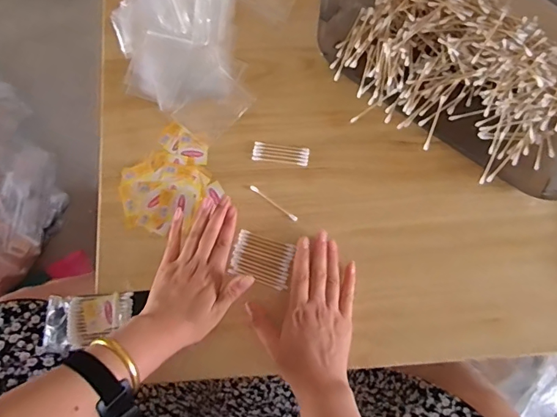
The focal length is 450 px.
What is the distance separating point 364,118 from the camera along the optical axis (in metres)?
0.581

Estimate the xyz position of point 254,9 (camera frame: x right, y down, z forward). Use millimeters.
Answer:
(-34, -278, 610)

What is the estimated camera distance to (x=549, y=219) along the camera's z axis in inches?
21.84

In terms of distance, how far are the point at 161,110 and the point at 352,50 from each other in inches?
10.56

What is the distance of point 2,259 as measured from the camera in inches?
39.93

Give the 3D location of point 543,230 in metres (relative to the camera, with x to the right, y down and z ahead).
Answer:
(0.326, 0.027, 0.548)

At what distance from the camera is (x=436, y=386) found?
22.56 inches

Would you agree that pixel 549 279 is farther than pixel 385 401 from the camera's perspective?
No

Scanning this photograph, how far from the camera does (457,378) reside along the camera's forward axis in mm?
565

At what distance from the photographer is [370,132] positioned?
580mm

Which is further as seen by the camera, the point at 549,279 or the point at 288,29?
the point at 288,29

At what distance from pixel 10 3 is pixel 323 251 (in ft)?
4.032

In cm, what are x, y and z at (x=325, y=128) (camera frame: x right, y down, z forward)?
(6.2, -10.6, 58.7)

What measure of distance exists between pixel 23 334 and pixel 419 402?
1.640ft

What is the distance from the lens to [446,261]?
555mm

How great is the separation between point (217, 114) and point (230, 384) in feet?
1.840

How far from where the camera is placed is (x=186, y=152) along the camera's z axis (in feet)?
1.926

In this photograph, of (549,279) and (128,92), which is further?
(128,92)

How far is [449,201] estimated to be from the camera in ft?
1.832

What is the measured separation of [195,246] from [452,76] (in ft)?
1.294

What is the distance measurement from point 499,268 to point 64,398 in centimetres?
48.5
